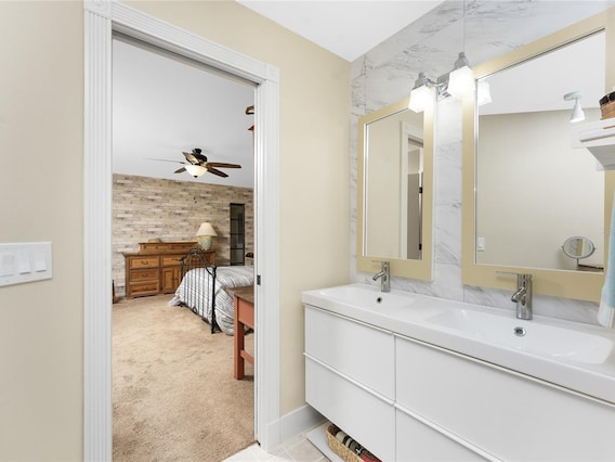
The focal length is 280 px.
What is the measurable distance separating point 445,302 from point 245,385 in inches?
73.3

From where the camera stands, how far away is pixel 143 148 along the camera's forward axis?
4.35 meters

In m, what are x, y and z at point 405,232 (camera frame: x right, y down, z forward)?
(0.64, 0.01, 1.87)

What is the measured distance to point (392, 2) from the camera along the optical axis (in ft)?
5.33

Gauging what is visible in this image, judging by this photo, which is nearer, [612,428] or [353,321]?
[612,428]

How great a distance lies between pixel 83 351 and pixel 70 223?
52 centimetres

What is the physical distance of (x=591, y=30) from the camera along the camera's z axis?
3.92 ft

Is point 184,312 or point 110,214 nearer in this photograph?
point 110,214

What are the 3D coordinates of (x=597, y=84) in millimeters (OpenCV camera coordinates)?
(1193, -607, 1203)

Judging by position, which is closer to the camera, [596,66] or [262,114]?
[596,66]

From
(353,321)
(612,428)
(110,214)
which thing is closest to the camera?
(612,428)

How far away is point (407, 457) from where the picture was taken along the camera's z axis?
1.25 metres

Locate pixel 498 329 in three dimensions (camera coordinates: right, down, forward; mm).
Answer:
(879, 454, 1321)

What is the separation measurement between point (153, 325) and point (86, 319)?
3312mm

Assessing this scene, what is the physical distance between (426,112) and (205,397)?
2.65 metres

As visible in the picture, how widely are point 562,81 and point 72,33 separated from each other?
81.7 inches

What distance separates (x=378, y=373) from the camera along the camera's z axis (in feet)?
4.51

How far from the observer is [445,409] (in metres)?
1.11

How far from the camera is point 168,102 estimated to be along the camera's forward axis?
2976 mm

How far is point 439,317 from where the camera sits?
1.40 metres

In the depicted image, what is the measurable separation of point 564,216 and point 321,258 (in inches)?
51.3

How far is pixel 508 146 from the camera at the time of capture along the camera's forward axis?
145 centimetres

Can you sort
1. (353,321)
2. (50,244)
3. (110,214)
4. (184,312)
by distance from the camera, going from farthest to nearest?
(184,312) → (353,321) → (110,214) → (50,244)
